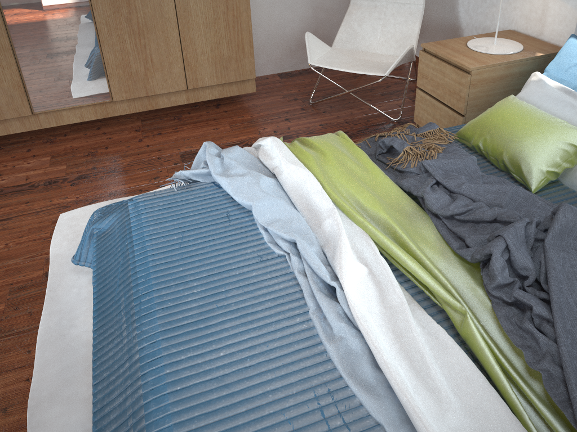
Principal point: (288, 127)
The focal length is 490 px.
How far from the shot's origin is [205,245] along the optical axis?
5.31ft

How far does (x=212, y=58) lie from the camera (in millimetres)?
2996

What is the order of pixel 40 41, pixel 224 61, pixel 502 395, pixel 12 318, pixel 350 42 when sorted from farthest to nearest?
pixel 350 42
pixel 224 61
pixel 40 41
pixel 12 318
pixel 502 395

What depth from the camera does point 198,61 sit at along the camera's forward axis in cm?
298

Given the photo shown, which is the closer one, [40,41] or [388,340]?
[388,340]

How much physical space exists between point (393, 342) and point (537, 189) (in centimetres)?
91

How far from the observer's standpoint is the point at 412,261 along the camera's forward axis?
54.8 inches

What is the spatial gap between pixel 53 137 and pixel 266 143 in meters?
1.68

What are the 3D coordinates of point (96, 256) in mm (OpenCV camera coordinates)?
(-672, 454, 1718)

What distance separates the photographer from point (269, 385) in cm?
116

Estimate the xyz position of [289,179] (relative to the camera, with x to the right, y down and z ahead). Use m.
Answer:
(0.00, 0.19, 1.81)

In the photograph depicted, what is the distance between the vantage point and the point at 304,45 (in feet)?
12.5

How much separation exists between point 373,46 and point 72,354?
8.24 feet

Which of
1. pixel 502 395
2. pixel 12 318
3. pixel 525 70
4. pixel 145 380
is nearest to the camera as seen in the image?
pixel 502 395

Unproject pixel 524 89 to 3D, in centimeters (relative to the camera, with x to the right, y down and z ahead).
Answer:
(105, -17, 219)

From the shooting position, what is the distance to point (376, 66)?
10.0 feet

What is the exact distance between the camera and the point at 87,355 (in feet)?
5.27

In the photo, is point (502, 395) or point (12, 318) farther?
point (12, 318)

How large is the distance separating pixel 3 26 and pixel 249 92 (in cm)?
142

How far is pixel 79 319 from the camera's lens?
1731 millimetres

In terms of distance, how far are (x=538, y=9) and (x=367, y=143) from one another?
1342 mm

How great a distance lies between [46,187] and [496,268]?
2.19m

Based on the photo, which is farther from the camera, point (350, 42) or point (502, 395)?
point (350, 42)
